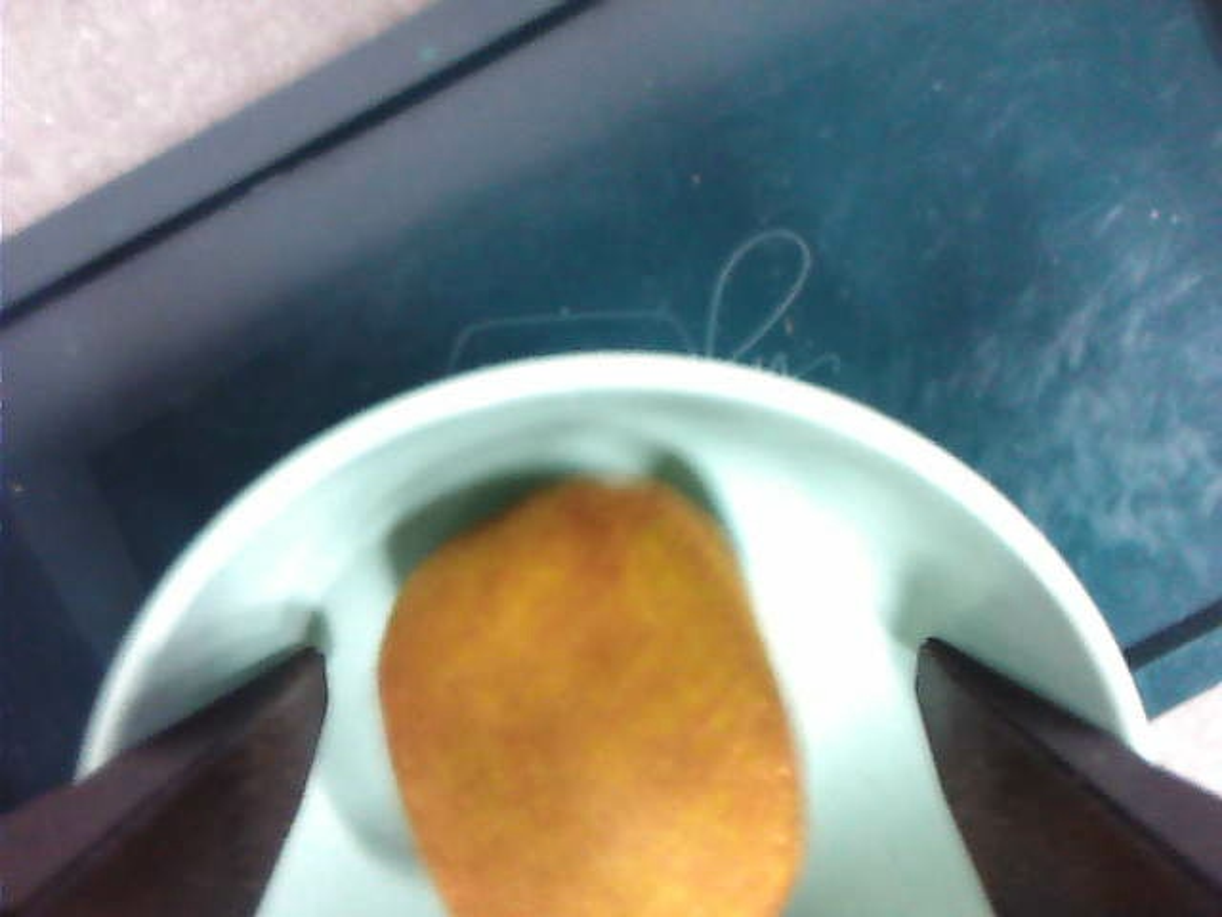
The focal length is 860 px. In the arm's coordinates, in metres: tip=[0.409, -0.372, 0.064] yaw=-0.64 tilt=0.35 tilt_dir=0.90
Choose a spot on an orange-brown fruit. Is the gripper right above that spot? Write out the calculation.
Orange-brown fruit: at (583, 734)
Where the gripper would land: (632, 667)
Error right in the picture ≈ -0.005 m
Error up in the picture ≈ -0.003 m
Picture right, in the arm's axes = (cos(yaw), sin(yaw)) = (cos(-0.64), sin(-0.64)) = (0.802, -0.597)
Picture up, in the arm's axes = (-sin(yaw), cos(yaw)) = (0.597, 0.802)
Move = error right × picture right + error up × picture up = -0.005 × (0.802, -0.597) + (-0.003) × (0.597, 0.802) = (-0.006, 0.001) m
New position = tip + move = (0.409, -0.372) + (-0.006, 0.001) = (0.403, -0.371) m
Length of the move = √((-0.006)² + 0.001²) = 0.006 m
Lined up (within 0.02 m)? 0.006 < 0.02, so yes
